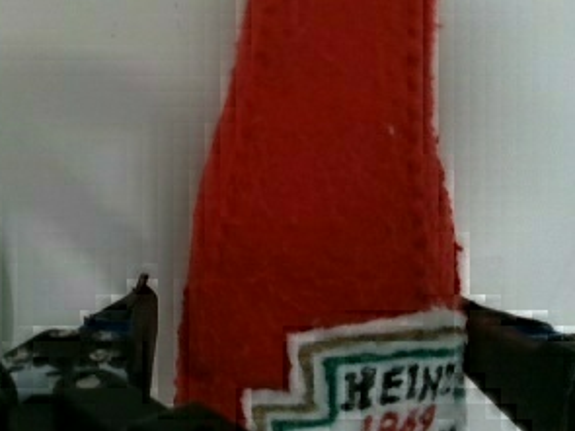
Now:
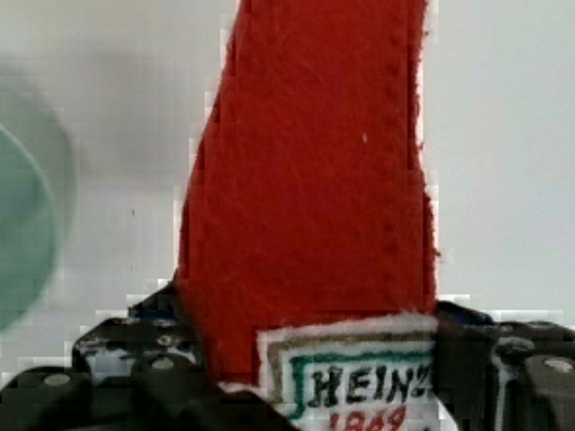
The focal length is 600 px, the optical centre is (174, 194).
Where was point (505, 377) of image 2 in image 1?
on the gripper
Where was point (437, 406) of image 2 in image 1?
moved
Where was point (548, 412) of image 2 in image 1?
on the gripper
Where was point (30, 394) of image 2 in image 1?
on the gripper
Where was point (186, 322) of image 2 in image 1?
on the gripper
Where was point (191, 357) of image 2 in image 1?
on the gripper
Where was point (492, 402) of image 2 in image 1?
on the gripper
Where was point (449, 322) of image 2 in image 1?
on the gripper
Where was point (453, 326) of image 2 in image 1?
on the gripper
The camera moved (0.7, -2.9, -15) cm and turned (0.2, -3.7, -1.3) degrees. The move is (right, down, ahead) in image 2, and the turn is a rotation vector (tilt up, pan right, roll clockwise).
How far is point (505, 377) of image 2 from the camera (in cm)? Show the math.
Same point in image 1: it moves with the camera, so can't triangulate
Estimated depth ≈ 11.6 cm
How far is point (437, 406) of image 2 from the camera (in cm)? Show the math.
Same point in image 1: it moved, so can't triangulate
Estimated depth ≈ 13.4 cm
